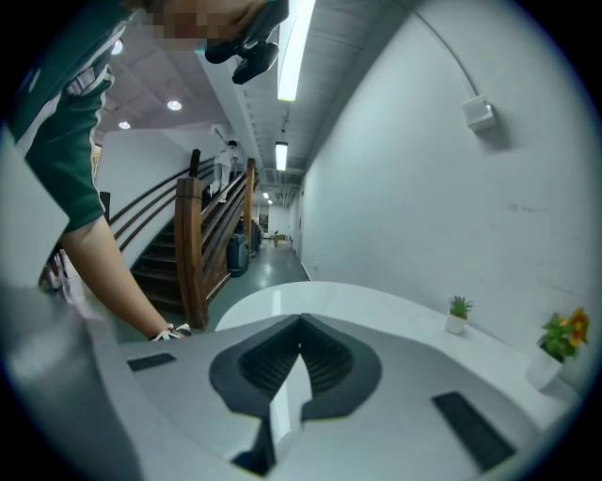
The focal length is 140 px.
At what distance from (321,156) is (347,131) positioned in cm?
92.9

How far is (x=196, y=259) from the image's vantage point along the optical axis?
40.47 inches

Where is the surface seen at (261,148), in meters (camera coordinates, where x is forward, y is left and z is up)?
(2.741, 0.924, 2.088)

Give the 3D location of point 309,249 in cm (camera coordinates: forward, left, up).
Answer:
(248.0, -13.0, -12.3)

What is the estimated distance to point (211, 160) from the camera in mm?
3274

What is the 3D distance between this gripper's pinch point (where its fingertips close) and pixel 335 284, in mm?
467

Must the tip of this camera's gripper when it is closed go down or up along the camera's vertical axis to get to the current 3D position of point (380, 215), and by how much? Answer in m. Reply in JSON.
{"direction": "up", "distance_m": 0.198}

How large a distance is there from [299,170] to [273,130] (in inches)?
56.74

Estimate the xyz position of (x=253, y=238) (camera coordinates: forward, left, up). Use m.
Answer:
(3.650, 1.308, 0.116)

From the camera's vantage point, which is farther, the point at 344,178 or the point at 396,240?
the point at 344,178

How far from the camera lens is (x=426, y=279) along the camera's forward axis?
40.3 centimetres

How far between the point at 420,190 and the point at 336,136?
1.319 m

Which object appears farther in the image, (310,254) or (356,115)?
(310,254)

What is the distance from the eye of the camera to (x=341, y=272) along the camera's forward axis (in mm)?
1152

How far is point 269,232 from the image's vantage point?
4.572m

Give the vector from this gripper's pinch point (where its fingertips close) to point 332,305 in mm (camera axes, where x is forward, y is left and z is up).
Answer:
(281, -94, -132)

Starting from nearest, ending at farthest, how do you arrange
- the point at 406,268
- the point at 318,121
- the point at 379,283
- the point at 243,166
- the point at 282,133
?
the point at 406,268 → the point at 379,283 → the point at 318,121 → the point at 282,133 → the point at 243,166

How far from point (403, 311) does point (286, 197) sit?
430.7 cm

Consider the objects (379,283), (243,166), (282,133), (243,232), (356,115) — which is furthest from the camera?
(243,166)

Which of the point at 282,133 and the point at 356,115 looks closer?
the point at 356,115

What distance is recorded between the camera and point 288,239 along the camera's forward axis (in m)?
4.704

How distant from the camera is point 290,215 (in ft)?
14.919

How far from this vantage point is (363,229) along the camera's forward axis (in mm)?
862

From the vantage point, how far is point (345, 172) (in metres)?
1.125

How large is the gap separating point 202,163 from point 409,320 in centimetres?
447.9

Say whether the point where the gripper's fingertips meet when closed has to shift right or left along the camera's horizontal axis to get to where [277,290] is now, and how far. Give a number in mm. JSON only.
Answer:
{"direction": "left", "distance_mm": 76}

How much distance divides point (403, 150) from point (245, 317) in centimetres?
86.6
